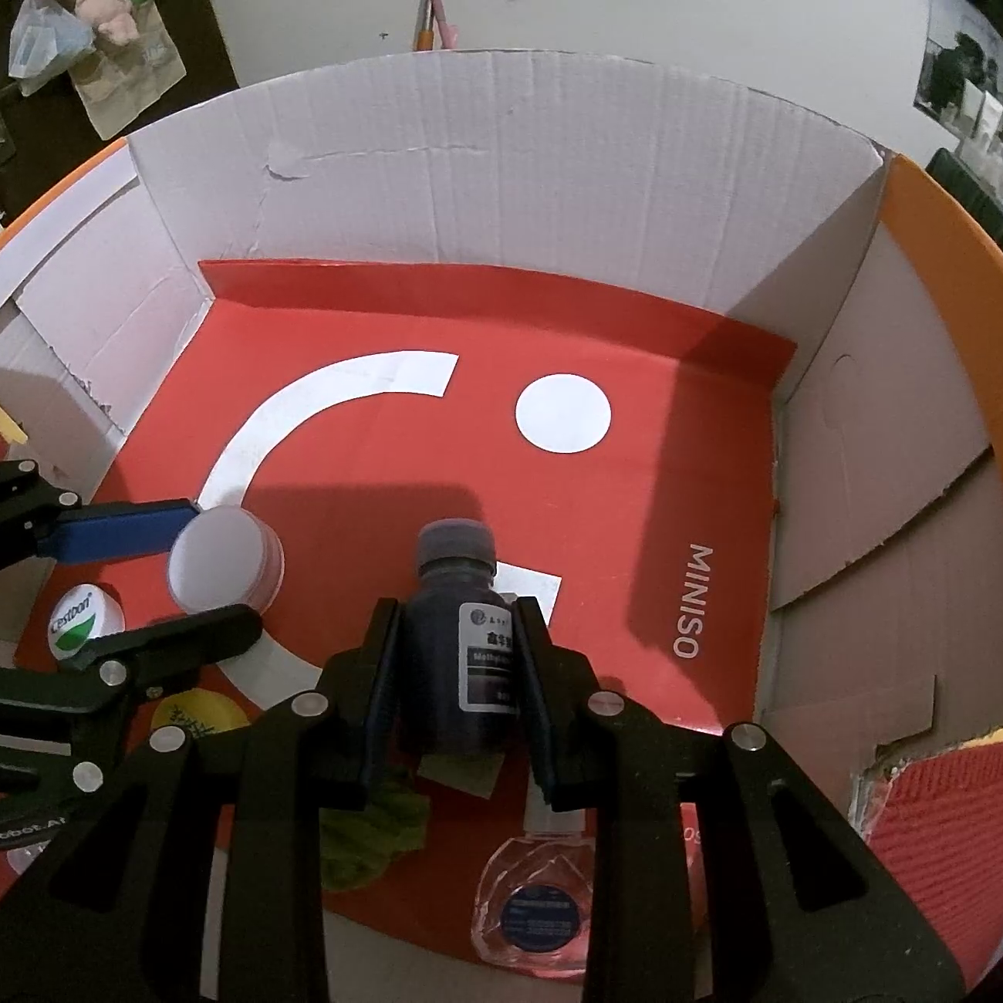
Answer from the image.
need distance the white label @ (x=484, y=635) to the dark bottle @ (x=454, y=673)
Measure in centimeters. 1.1 cm
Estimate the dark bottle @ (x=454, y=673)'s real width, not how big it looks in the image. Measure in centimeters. 2.5 cm
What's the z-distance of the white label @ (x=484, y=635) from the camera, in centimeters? 10.1 cm
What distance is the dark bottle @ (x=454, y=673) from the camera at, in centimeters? 9.5 cm
